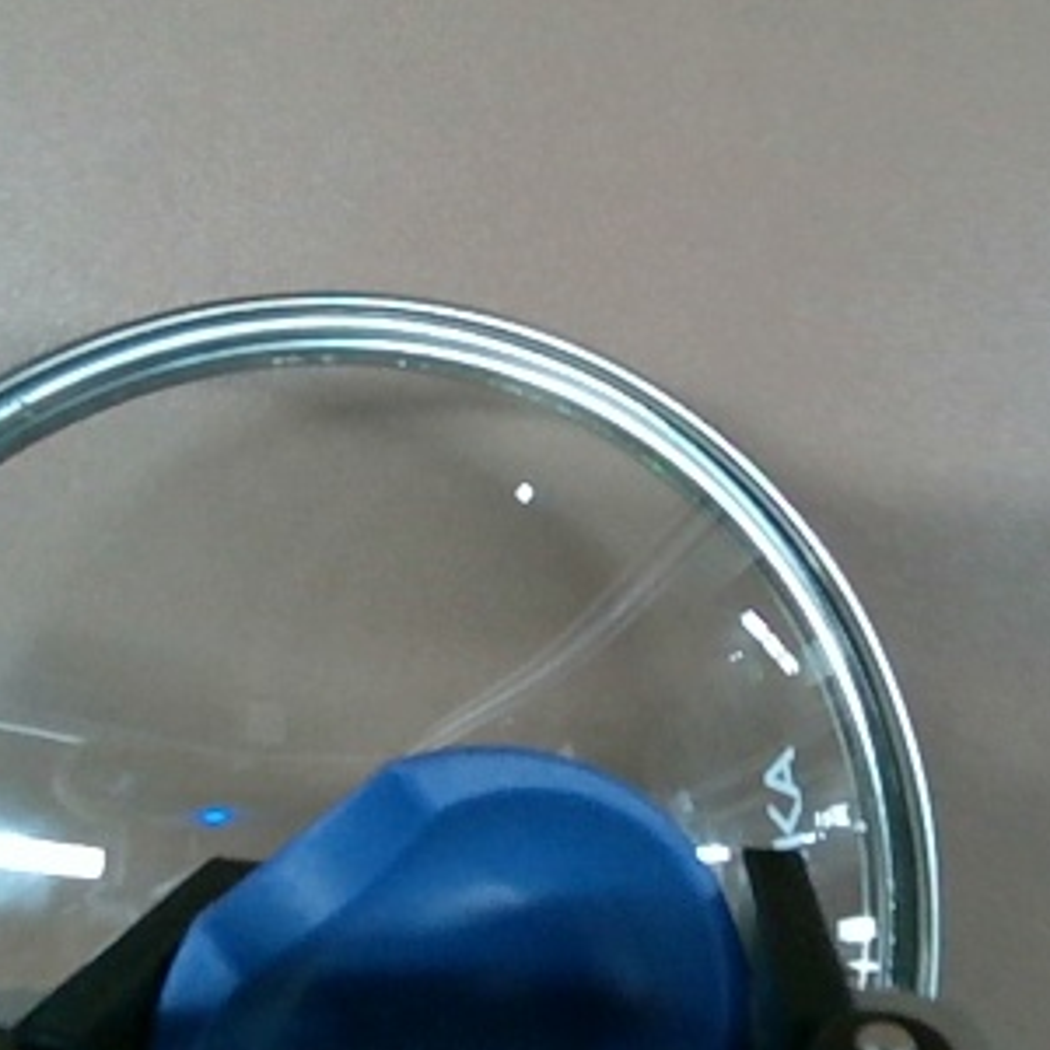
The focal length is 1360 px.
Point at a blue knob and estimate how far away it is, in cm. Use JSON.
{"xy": [449, 1034], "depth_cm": 12.9}
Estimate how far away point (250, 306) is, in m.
0.186
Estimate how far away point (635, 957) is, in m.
0.132
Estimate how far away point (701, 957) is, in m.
0.133
